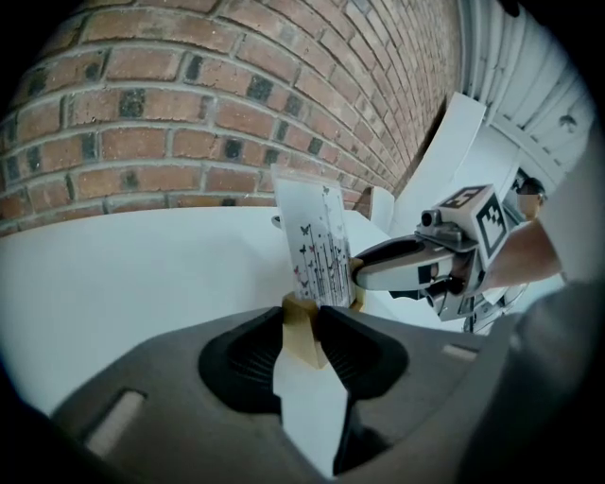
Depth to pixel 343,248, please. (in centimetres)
13.4 centimetres.

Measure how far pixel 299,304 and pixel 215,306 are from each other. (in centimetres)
10.1 centimetres.

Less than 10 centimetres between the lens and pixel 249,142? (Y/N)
N.

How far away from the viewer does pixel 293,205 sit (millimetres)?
98 millimetres.

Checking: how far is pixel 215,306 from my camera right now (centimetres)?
13.0 centimetres.

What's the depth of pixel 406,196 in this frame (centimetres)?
91.1 centimetres.

